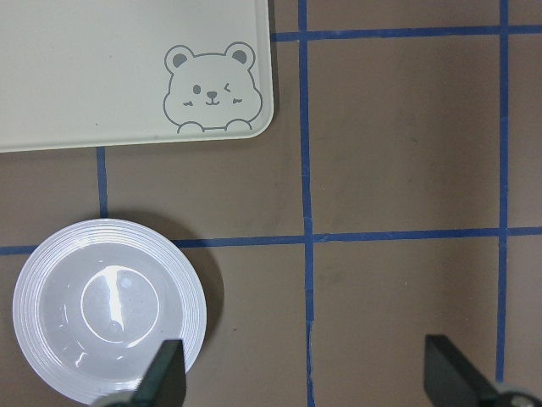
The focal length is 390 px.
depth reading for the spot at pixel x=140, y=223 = 47.7 cm
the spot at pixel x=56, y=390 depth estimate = 49.8 cm
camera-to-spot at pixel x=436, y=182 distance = 47.5 cm
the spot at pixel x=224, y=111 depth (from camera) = 46.4 cm
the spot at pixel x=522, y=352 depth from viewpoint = 49.6 cm
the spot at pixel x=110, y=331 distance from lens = 48.6 cm
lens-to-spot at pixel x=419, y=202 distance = 47.7 cm
